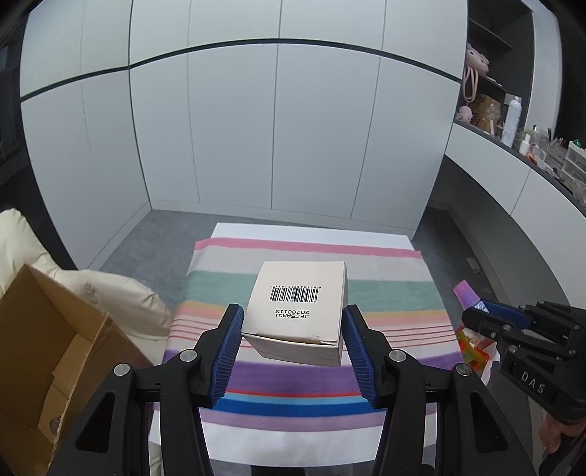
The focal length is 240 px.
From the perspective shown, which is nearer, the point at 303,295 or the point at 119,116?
the point at 303,295

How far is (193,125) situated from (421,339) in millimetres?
1342

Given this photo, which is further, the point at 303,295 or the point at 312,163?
the point at 312,163

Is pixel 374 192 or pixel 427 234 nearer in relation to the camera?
pixel 374 192

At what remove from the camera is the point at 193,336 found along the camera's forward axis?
0.357 metres

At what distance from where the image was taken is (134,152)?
116.9cm

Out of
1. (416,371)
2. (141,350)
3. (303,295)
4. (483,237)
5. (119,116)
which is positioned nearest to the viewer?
(416,371)

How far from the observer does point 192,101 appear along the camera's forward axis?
1.010 meters

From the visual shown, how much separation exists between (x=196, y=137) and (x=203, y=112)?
0.508 feet

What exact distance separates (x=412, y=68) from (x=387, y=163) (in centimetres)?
53.4

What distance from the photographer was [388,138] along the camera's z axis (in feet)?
3.395

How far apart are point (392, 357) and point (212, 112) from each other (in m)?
1.284

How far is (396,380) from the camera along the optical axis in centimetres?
6.1

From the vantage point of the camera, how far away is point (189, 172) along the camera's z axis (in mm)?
1284

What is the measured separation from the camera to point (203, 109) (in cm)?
104.3

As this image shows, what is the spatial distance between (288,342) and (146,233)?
1.480 meters

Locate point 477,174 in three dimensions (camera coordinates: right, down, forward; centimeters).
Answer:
(76.7, -27.8, 73.7)

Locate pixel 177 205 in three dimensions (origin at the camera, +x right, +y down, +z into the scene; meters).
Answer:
(-0.776, -0.224, 1.440)

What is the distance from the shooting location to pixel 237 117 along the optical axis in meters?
1.061

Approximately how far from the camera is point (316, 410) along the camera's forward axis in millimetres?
277

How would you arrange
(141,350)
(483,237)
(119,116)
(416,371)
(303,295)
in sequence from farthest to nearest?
(483,237) > (119,116) > (141,350) > (303,295) > (416,371)

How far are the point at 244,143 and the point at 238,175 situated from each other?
7.62 inches

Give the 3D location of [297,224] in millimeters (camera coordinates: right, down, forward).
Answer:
(28, -83, 1424)
